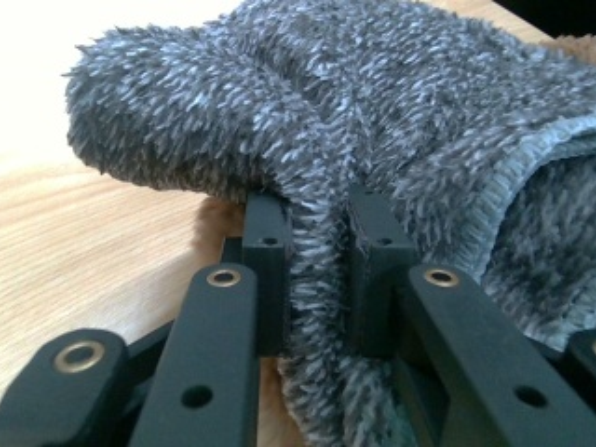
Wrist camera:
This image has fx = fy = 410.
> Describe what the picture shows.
A black two-fingered gripper is holding a fold of fluffy grey cloth with a pale blue-grey stitched edge over a light wood-grain surface.
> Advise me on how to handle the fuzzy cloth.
Pinch a thick fold of it firmly and lift slowly, since it is soft and floppy.
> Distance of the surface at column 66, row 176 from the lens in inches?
8.5 inches
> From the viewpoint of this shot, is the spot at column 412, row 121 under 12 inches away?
yes
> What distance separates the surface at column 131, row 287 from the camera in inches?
7.4 inches
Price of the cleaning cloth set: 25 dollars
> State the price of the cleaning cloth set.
25 dollars
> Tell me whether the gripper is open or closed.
The gripper is mostly closed, with a fold of fuzzy grey fabric between its fingers.
